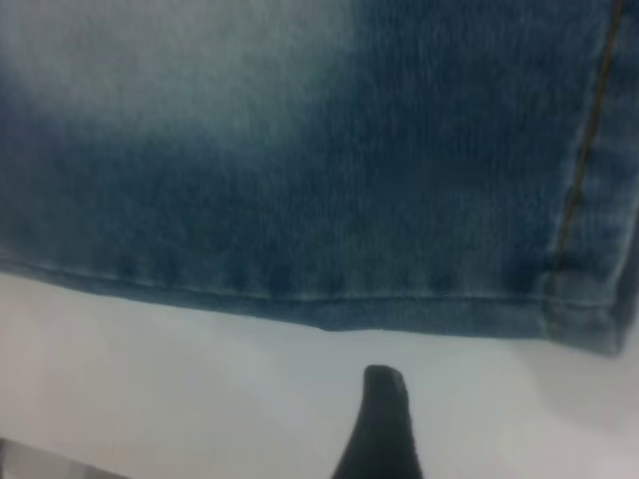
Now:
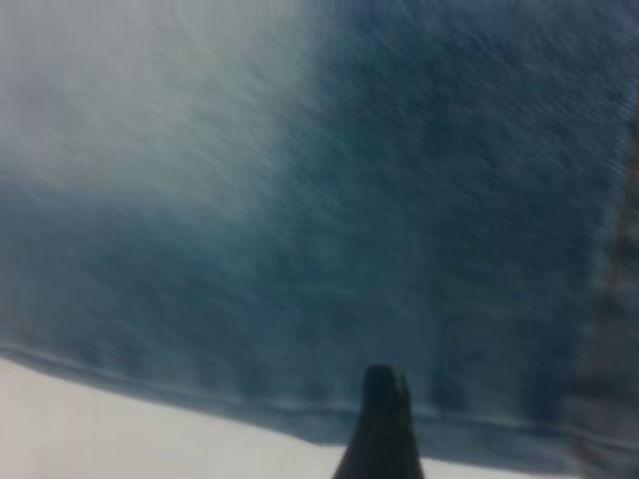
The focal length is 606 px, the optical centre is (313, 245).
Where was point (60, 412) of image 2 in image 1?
[80, 339]
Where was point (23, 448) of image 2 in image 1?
[41, 375]
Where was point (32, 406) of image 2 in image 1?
[52, 335]
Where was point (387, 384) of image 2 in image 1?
on the gripper
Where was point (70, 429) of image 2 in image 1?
[89, 354]
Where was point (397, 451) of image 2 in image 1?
on the gripper
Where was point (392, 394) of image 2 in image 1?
on the gripper
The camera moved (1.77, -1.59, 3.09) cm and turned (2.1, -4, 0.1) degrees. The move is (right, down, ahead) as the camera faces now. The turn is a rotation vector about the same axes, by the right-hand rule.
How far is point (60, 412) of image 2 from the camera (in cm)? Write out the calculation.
Same point in image 1: (80, 339)
Lens distortion: small
Without the rotation = (80, 339) rotated by (-2.1, 4, -0.1) degrees = (126, 360)
Disparity in x = 126 - 60 = 66 px
Pixels from centre = 126 - 313 = -187 px
Depth = (focal length × move right - pixels from centre × move ahead) / disparity = (606 × 1.77 - (-187) × 3.09) / 66 = (1072.62 - (-577.83)) / 66 = 1650.45 / 66 = 25.0 cm
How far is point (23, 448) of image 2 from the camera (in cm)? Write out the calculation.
Same point in image 1: (41, 375)
Lens distortion: small
Without the rotation = (41, 375) rotated by (-2.1, 4, -0.1) degrees = (89, 395)
Disparity in x = 89 - 23 = 66 px
Pixels from centre = 89 - 313 = -224 px
Depth = (focal length × move right - pixels from centre × move ahead) / disparity = (606 × 1.77 - (-224) × 3.09) / 66 = (1072.62 - (-692.16)) / 66 = 1764.78 / 66 = 26.7 cm
